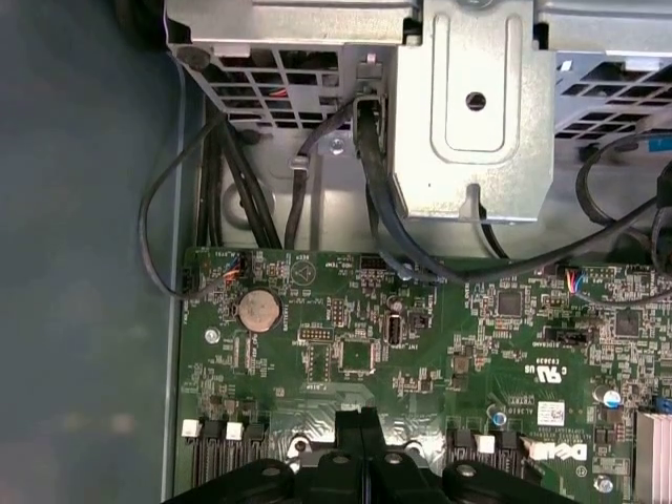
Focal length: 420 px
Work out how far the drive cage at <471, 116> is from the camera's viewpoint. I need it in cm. approximately 12.5 cm
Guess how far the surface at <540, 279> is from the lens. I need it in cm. approximately 20.5 cm
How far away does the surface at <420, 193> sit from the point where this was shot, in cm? approximately 12.5 cm
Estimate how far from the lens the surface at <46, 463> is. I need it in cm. approximately 12.0 cm
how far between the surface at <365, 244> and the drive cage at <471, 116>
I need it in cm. approximately 10.5 cm
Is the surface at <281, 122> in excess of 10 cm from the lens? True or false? true
